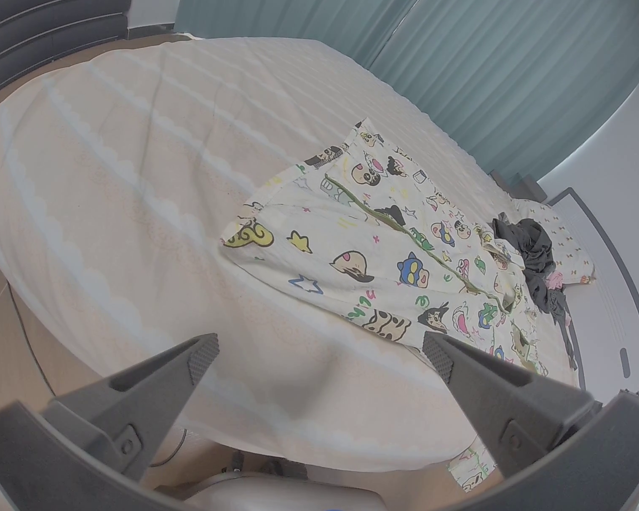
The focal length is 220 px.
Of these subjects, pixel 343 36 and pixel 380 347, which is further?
pixel 343 36

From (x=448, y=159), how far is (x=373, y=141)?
1.611 ft

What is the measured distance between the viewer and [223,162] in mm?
195

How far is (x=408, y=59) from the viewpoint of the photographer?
990mm

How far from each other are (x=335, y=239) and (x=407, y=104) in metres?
1.110

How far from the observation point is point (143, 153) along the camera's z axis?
0.497ft

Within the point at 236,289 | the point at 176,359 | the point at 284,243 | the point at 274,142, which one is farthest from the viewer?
the point at 274,142

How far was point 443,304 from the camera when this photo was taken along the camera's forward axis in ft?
0.787

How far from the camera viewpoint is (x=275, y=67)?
385 millimetres

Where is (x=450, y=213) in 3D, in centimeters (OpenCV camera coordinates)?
(27.1, -8.2, 40.3)

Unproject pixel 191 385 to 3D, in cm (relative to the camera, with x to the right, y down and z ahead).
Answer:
(-5.1, 5.3, 7.4)

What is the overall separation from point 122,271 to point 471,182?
0.957 meters

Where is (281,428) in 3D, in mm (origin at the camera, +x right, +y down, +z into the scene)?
(-25, 116, 125)

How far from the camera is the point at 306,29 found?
3.222ft

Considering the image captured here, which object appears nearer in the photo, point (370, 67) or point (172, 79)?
point (172, 79)

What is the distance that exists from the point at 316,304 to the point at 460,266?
0.895 ft

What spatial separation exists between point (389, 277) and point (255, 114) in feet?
0.902

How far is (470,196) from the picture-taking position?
58.0 cm

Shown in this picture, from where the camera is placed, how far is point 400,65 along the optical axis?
1037mm

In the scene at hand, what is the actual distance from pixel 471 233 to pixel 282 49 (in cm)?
74.7

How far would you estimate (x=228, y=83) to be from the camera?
0.268m

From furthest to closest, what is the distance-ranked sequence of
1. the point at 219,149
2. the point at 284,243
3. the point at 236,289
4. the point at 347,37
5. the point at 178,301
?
1. the point at 347,37
2. the point at 219,149
3. the point at 284,243
4. the point at 236,289
5. the point at 178,301

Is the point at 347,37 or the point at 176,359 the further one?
the point at 347,37
